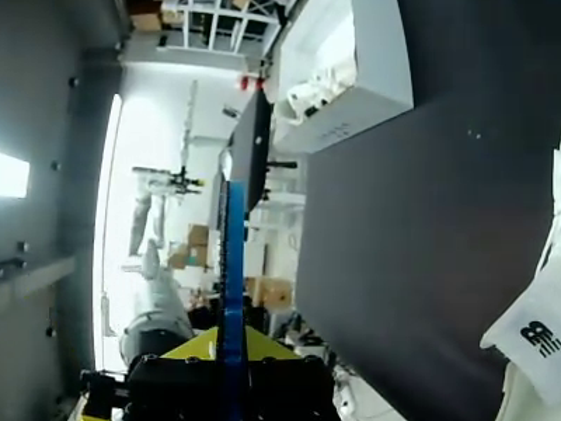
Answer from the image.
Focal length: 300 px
What is the distance between the camera and the dark tabletop at (442, 146)? Round it.
Answer: Roughly 0.3 meters.
Not the pixel distance, the real one: how far is the dark tabletop at (442, 146) from pixel (56, 134)? Round it.
Answer: They're about 4.9 meters apart.
Is it pixel (455, 326) or pixel (298, 243) that's closer to the camera?
Answer: Pixel (455, 326) is in front.
What depth would a depth sensor at the camera report for pixel (153, 75)? Round it.
Answer: Pixel (153, 75) sits about 4.5 meters away.
What's the 3D distance pixel (153, 75) to pixel (455, 326)? Round it.
Answer: Straight line: 5.4 meters.
